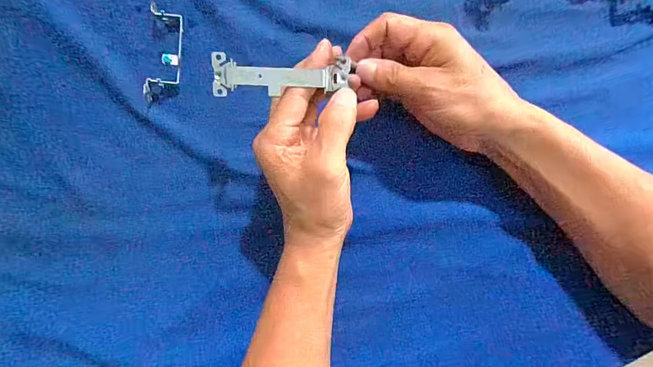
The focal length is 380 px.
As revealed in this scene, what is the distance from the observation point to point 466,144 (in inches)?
12.44

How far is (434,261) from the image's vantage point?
35.0 cm

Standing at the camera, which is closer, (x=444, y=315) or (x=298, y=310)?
(x=298, y=310)

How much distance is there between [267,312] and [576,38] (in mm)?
384

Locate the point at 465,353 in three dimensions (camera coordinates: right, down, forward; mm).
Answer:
(127, 154, 344)

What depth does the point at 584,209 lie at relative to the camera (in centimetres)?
27.9

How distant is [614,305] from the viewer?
0.302 metres

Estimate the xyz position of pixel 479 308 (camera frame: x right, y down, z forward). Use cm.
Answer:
(13.9, 11.4, 34.4)

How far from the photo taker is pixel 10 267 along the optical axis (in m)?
0.410

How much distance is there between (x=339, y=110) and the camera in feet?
0.859

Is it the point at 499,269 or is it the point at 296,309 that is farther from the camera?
the point at 499,269

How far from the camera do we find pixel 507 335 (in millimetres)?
336

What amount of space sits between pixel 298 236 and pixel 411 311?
144mm

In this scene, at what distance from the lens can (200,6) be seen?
0.383m

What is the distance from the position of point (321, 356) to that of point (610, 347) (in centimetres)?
23.4

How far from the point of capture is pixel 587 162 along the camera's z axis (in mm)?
270

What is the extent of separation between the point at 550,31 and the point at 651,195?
0.627 ft

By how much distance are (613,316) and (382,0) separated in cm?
34.4

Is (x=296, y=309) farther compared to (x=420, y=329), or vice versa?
(x=420, y=329)

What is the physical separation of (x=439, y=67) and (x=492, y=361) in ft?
0.853

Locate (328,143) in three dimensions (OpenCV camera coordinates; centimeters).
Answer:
(0.1, -2.7, 25.4)
